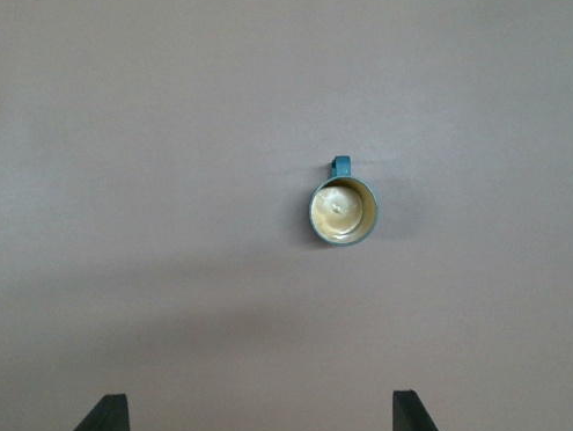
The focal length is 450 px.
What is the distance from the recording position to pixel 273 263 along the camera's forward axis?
0.629 metres

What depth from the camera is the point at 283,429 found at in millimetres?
639

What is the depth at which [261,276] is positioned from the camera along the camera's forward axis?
630 mm

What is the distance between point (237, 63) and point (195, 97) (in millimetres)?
75

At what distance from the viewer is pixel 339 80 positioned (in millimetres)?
615

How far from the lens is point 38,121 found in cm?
62.9

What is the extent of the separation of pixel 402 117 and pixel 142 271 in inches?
16.53

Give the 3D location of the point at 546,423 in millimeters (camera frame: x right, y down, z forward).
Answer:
(379, 302, 627)

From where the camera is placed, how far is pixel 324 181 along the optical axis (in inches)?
24.43

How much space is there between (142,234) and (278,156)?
21.9 cm

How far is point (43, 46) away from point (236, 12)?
0.270 metres

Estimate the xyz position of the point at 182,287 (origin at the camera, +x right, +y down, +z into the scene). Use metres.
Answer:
(-0.148, 0.103, 0.634)

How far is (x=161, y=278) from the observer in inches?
24.96

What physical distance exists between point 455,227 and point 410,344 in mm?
177

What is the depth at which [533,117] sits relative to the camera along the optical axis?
60.9cm

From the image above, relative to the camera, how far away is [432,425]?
0.395ft

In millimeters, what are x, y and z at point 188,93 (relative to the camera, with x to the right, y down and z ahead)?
(-134, -167, 622)

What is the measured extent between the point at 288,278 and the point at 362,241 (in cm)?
11.6
